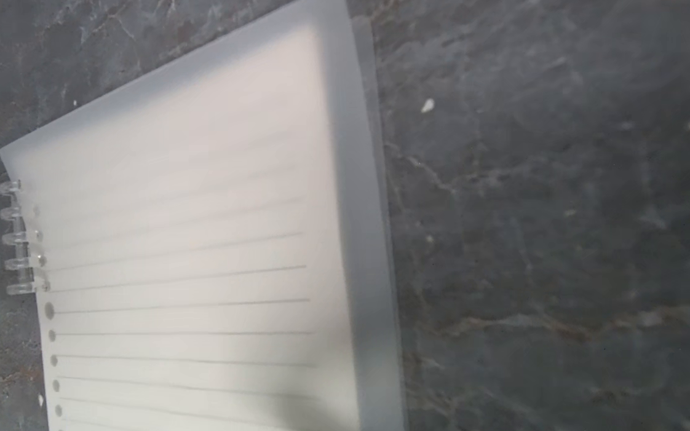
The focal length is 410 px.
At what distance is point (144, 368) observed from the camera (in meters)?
0.131

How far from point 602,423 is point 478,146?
0.186ft

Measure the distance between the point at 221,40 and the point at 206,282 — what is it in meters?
0.067

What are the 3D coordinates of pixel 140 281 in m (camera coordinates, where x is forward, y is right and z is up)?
(0.133, -0.070, -0.021)

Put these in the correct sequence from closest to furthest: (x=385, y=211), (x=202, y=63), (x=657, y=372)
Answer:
(x=657, y=372) → (x=385, y=211) → (x=202, y=63)

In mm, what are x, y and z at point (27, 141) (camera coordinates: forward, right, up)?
(167, -138, 30)

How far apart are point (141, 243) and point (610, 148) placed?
129 millimetres

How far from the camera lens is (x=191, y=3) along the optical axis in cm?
13.1

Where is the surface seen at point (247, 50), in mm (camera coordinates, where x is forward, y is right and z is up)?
(120, -28, 43)

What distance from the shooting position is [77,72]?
0.154 meters

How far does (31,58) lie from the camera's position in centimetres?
16.8

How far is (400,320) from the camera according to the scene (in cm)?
10.0

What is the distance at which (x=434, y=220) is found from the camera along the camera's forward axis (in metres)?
0.098

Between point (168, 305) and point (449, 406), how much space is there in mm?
89

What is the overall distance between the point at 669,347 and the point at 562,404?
0.020 meters

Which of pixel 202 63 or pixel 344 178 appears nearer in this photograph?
pixel 344 178

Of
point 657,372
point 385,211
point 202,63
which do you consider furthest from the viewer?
point 202,63

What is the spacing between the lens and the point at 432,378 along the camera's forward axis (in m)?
0.096

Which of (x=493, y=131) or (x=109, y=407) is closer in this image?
(x=493, y=131)

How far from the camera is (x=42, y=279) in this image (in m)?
0.159

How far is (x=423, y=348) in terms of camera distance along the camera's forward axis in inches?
3.83

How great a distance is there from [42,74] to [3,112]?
0.035 meters

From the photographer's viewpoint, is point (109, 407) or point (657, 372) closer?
point (657, 372)
